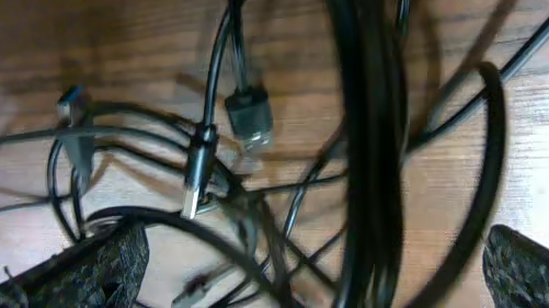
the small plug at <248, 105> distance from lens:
5 in
